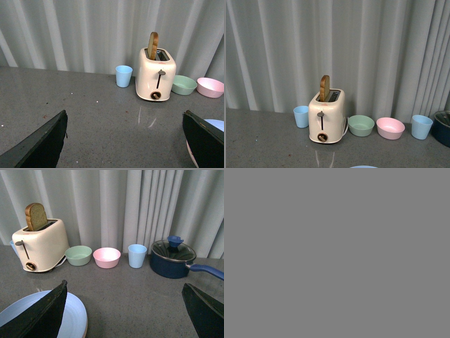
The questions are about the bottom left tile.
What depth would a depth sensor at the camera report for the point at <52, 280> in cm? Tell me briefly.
Roughly 51.1 centimeters.
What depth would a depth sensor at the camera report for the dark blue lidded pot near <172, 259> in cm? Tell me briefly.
Roughly 48.4 centimeters.
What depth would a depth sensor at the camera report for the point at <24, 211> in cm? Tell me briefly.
Roughly 63.5 centimeters.
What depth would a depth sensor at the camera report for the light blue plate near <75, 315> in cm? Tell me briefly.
Roughly 36.6 centimeters.
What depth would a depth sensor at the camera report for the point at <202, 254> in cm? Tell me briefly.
Roughly 64.7 centimeters.
